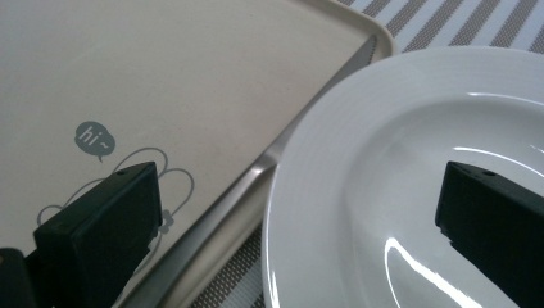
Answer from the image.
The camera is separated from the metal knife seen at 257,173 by 16 centimetres.
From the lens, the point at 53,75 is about 20 centimetres away.
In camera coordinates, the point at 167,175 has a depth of 16 centimetres.
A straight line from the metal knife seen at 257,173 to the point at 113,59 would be 14 centimetres long.
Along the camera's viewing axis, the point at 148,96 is 18 centimetres out.
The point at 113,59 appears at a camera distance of 20 centimetres.
